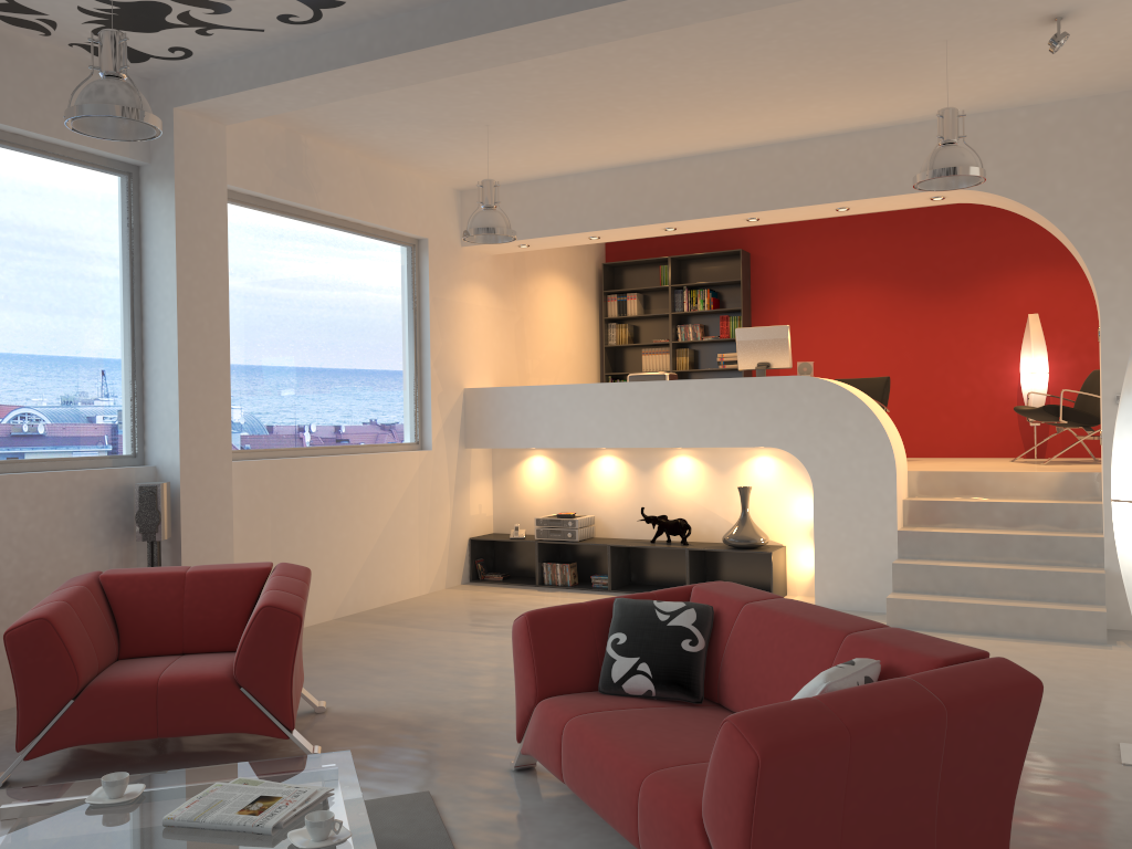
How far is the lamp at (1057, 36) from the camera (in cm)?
517.5
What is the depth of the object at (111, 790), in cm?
298.4
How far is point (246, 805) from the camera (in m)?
2.85
